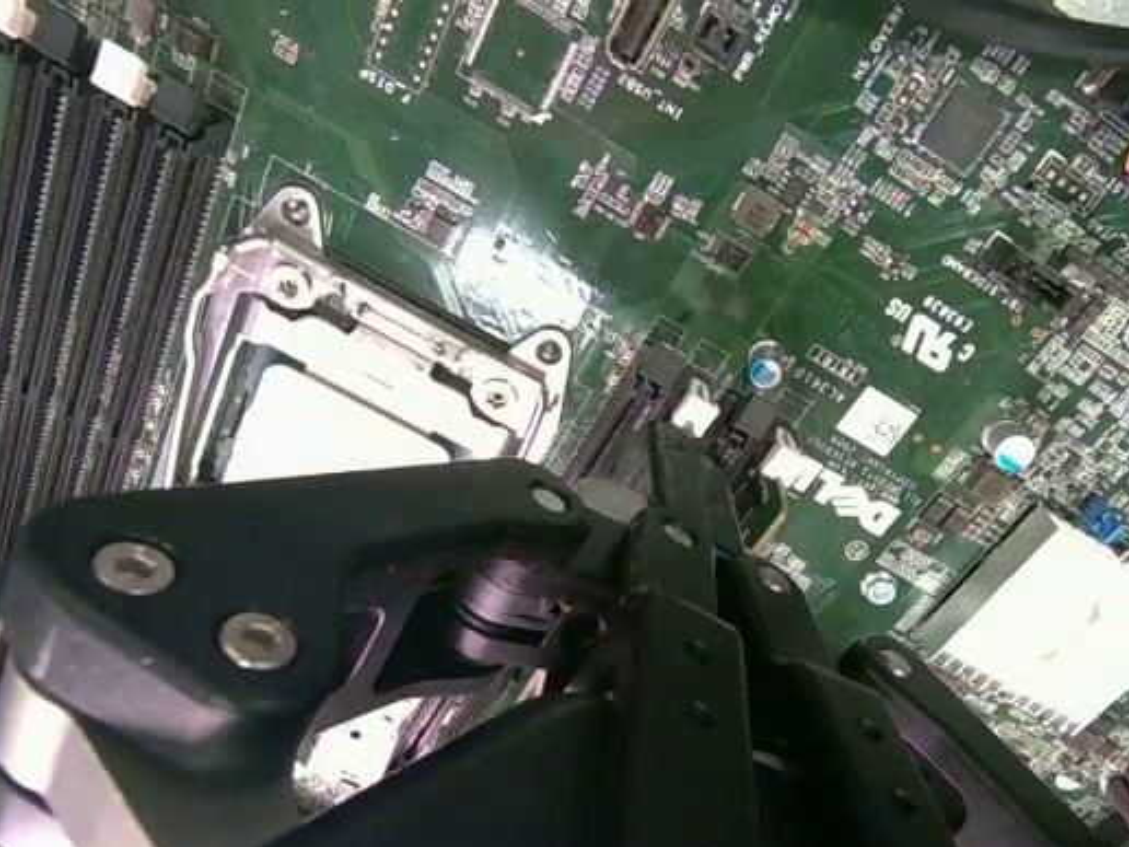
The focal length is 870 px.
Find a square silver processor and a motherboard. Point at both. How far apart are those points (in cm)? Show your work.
Square silver processor: at (1057, 618), depth ≈ 19.0 cm
Motherboard: at (834, 239), depth ≈ 16.4 cm
Difference in the image plane ≈ 9.4 cm
Depth difference = 19.0 − 16.4 = 2.6 cm
Total distance = √(difference in the image plane² + depth difference²) = √(9.4² + 2.6²) = 9.8 cm
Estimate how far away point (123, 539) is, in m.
0.075
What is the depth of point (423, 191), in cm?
16.5
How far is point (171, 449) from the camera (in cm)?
19.4
